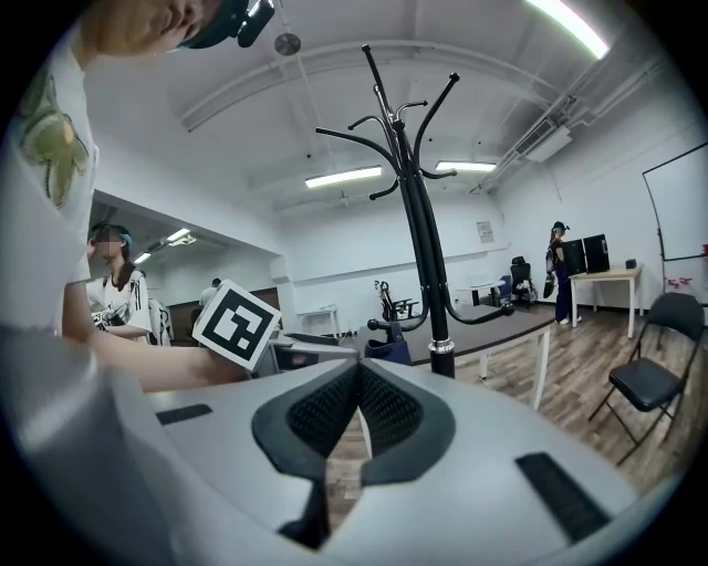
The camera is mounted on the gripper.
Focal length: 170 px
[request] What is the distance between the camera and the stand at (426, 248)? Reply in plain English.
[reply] The depth of the stand at (426, 248) is 1.0 feet.
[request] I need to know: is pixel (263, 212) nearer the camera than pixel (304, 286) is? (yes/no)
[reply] yes
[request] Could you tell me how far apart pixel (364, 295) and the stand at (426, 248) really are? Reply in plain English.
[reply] The distance of pixel (364, 295) from the stand at (426, 248) is about 10.7 feet.
